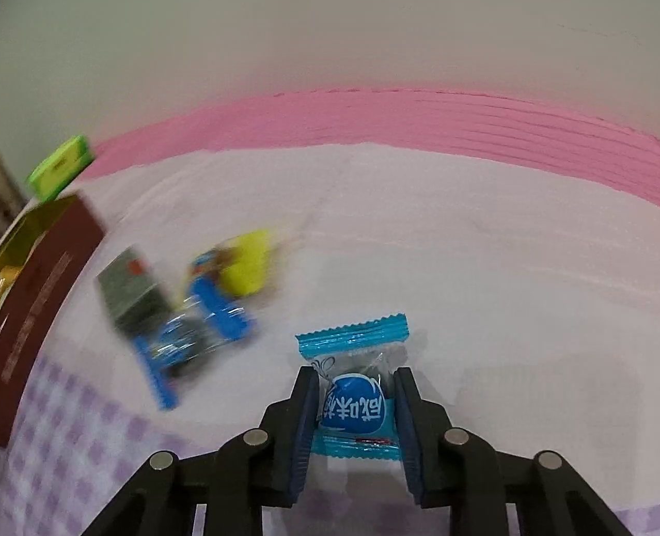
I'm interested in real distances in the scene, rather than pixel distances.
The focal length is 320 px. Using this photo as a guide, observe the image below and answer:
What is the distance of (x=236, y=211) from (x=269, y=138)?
11.6cm

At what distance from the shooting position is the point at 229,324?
0.451 feet

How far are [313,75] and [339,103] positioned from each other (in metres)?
0.069

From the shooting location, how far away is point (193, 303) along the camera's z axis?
0.539 ft

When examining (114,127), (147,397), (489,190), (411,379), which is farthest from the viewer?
(114,127)

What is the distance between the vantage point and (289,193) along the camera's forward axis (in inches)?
8.78

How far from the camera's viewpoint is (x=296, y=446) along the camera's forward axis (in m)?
0.072

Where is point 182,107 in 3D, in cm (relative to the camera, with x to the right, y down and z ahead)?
(-23.7, -25.8, 42.2)

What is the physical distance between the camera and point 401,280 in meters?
0.157

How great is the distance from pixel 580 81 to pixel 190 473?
0.458 m

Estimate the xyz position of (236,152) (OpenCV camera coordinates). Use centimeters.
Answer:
(-9.2, -11.4, 28.9)

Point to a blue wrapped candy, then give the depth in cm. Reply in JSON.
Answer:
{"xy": [354, 405], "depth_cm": 9.0}

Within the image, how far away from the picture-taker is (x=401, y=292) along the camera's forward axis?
15.2 cm

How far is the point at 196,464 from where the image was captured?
0.212 ft

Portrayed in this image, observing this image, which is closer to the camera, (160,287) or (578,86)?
(160,287)

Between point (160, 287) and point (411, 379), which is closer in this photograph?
point (411, 379)

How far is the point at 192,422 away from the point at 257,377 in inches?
1.50

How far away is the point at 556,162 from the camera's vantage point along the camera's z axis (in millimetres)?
216
